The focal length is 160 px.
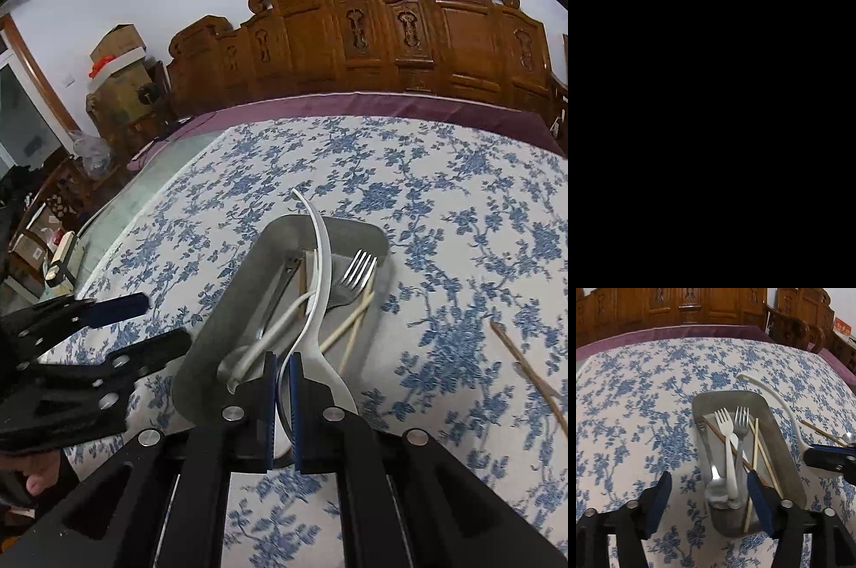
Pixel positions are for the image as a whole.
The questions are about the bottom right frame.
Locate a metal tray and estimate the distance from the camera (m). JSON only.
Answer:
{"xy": [782, 439], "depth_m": 0.210}

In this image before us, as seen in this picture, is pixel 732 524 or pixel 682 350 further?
pixel 682 350

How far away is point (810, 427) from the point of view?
0.976 ft

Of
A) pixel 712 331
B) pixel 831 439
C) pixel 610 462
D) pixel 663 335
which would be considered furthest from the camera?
pixel 712 331

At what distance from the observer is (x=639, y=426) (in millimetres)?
256

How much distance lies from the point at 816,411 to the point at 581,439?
54.0 cm

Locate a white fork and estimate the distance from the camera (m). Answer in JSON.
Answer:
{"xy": [728, 445], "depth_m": 0.238}

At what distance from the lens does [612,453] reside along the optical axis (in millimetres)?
218

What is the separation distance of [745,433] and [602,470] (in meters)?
0.254

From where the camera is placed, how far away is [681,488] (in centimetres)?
20.2

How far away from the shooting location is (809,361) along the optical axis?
52.6 centimetres

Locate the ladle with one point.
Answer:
(790, 412)

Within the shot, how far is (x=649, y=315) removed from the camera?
840 mm

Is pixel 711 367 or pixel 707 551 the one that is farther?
pixel 711 367

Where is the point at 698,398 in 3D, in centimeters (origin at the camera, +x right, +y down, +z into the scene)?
(-2.7, -4.7, 24.1)

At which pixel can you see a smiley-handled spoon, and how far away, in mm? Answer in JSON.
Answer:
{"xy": [709, 449], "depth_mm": 241}

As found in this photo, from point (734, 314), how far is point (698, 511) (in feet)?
4.100

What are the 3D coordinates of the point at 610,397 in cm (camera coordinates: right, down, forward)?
(-24.3, -7.4, 29.5)

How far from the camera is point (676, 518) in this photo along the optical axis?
0.579ft

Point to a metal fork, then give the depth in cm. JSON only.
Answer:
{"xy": [741, 434], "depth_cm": 26.2}

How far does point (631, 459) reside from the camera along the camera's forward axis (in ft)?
0.713

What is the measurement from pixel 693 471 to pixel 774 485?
0.126 m
